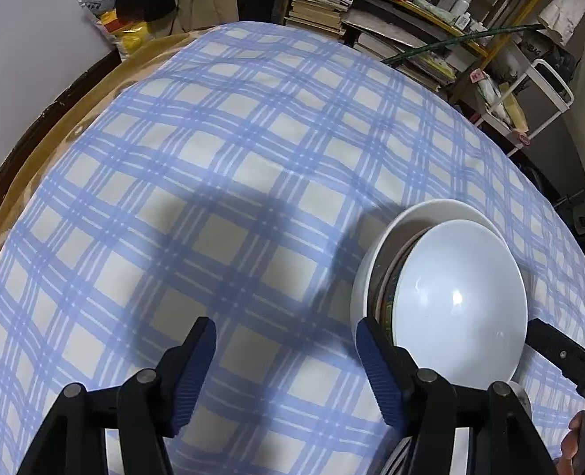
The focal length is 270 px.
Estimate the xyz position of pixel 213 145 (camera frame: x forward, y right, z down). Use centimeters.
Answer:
(20.0, -6.2, -7.3)

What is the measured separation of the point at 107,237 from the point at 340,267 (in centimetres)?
16.7

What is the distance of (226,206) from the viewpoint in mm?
185

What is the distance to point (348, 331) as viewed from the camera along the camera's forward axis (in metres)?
0.170

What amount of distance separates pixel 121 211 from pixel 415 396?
20.6 centimetres

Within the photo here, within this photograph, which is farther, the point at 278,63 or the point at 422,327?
the point at 278,63

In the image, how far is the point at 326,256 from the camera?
182 mm

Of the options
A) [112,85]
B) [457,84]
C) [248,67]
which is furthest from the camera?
[457,84]

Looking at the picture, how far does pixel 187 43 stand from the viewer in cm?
27.9

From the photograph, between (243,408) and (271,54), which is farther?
(271,54)

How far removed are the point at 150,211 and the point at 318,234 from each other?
121mm

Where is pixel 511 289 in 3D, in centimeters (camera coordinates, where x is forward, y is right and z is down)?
(14.2, 15.4, 3.4)

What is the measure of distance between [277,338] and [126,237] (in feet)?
0.406

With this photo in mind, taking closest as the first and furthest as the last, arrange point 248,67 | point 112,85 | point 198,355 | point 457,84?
point 198,355 < point 248,67 < point 112,85 < point 457,84

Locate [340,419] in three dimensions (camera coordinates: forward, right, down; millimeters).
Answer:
(152, 33, 122)

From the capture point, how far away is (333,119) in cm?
24.0

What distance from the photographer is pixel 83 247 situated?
15.5 cm

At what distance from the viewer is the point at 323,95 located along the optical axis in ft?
0.833

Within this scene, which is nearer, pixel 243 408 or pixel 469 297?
pixel 243 408

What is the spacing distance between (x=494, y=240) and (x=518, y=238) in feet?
0.619

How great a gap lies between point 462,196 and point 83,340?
0.347 meters

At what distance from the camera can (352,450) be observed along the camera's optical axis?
0.146 metres

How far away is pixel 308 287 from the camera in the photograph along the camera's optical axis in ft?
0.563
